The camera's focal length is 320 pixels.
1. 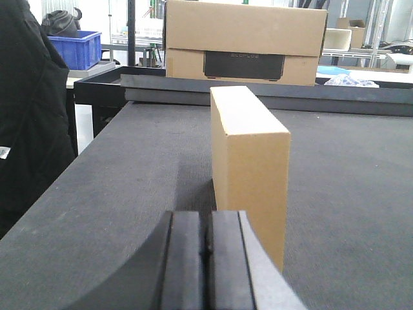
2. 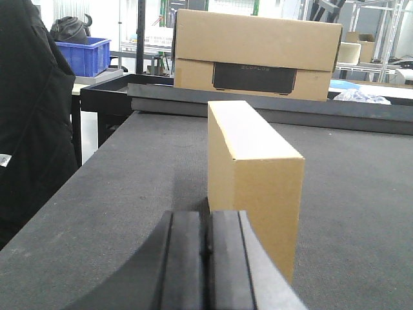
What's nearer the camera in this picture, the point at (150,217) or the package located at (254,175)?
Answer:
the package located at (254,175)
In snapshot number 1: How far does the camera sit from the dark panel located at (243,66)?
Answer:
93.3 cm
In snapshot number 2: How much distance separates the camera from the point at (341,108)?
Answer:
95.3 cm
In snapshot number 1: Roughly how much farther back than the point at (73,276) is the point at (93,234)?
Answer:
6.1 cm
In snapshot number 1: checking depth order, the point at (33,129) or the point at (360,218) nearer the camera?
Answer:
the point at (360,218)
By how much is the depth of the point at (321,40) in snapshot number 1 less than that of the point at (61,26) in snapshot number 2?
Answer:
66.0 cm
